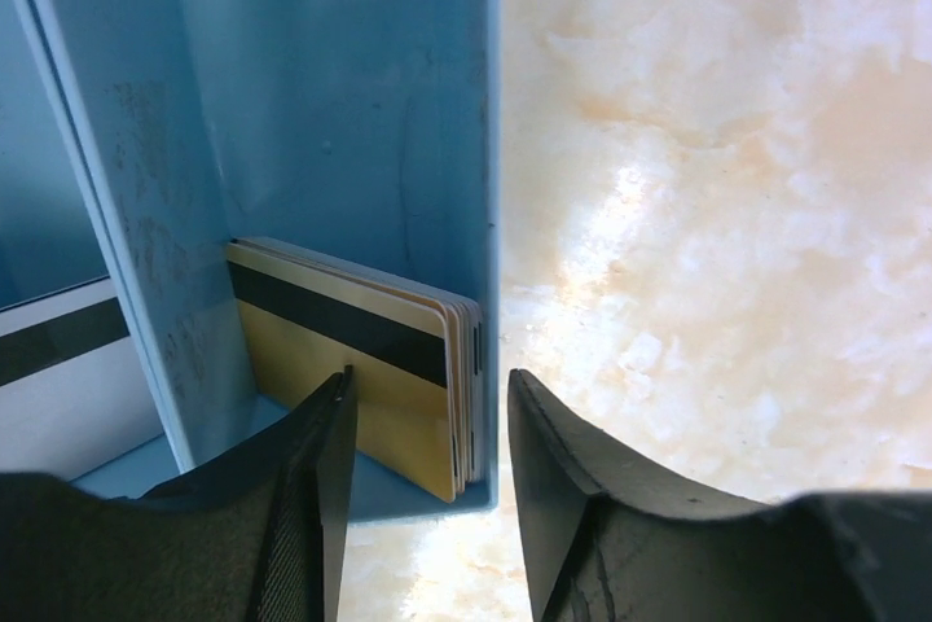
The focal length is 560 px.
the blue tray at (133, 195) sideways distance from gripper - left by 2.5 inches
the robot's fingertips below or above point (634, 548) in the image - above
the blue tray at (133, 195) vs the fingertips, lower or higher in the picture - higher
